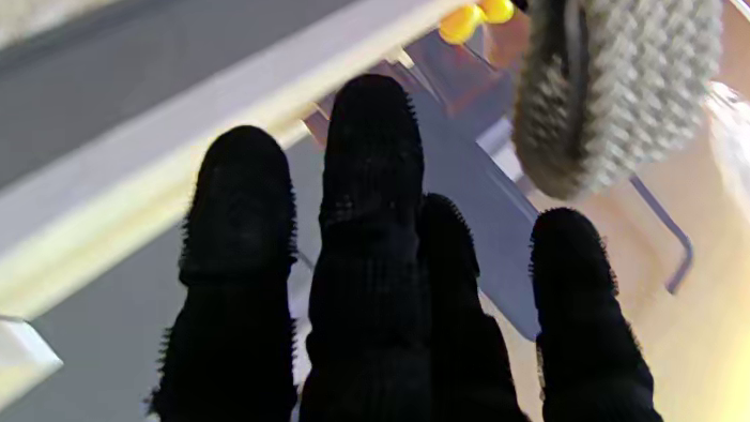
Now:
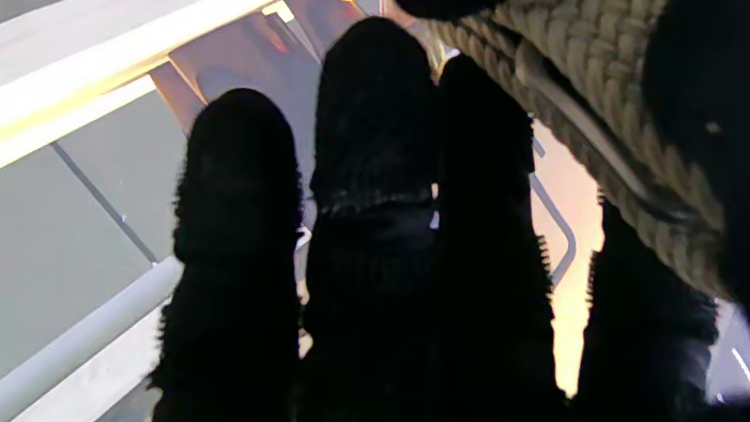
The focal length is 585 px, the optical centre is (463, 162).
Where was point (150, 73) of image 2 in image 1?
[305, 120]
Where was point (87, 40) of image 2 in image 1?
[254, 97]
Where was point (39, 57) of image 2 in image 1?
[220, 114]
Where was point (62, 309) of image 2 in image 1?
hidden
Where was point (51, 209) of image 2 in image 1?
hidden
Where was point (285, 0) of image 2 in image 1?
[405, 49]
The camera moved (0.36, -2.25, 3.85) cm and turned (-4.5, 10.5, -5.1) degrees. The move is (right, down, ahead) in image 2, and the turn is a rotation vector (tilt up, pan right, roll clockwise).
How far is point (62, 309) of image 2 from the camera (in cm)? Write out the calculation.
In image 1: hidden, so can't triangulate
Estimated depth ≈ 30.0 cm
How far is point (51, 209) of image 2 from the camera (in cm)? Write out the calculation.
In image 1: hidden, so can't triangulate
Estimated depth ≈ 30.9 cm
